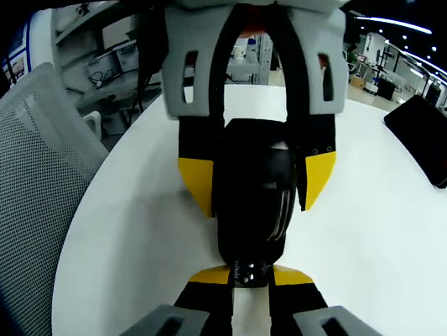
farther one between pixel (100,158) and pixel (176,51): pixel (100,158)
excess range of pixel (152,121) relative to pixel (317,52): 22.9 cm
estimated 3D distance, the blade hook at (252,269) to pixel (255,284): 1.3 cm
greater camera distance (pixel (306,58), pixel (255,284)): pixel (255,284)
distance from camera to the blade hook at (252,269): 10.5 cm
